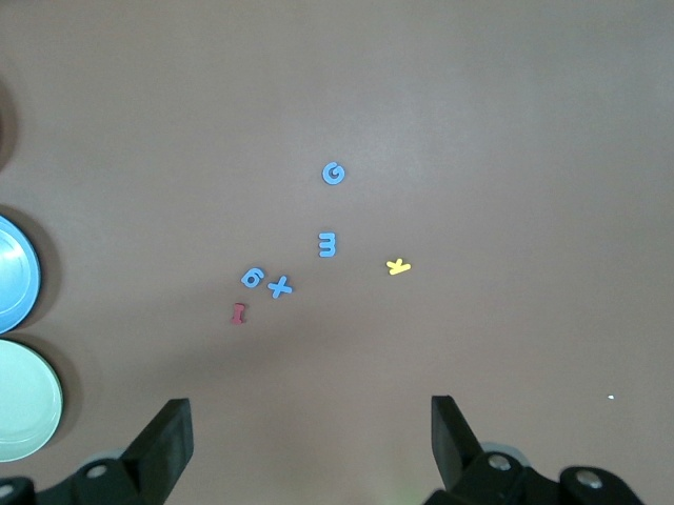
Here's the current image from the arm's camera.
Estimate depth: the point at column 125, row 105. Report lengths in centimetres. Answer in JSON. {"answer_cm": 60}
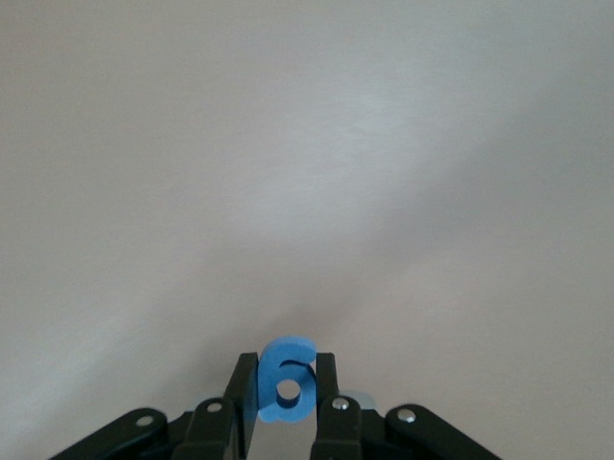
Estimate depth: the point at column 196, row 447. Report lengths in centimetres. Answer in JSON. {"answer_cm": 9}
